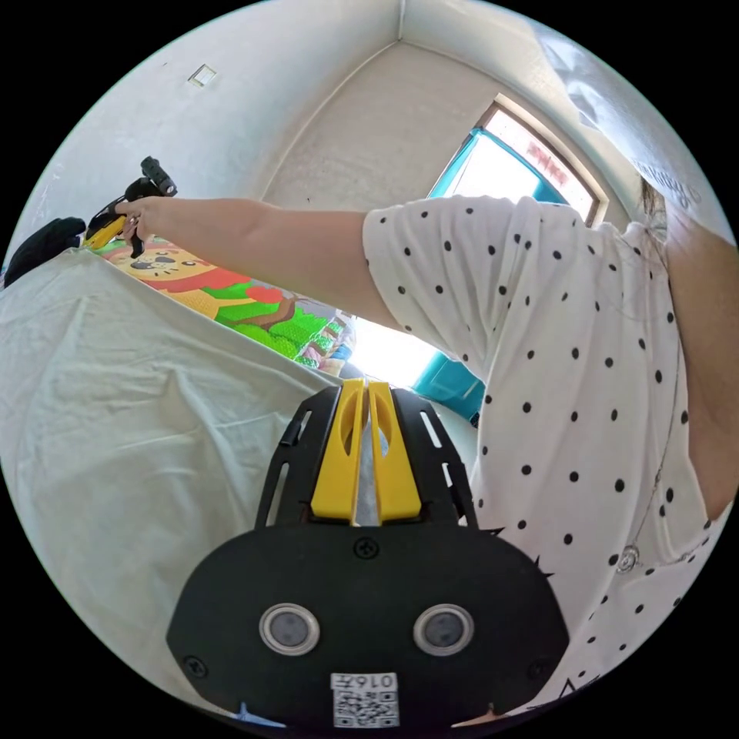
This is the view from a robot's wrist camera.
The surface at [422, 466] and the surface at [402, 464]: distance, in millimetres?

7 mm

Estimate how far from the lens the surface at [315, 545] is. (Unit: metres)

0.045 m

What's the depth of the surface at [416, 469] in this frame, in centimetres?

7.3 cm

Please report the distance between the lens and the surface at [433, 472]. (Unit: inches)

2.8 in

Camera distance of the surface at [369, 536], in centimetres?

4.8 cm

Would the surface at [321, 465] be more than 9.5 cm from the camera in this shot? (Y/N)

N

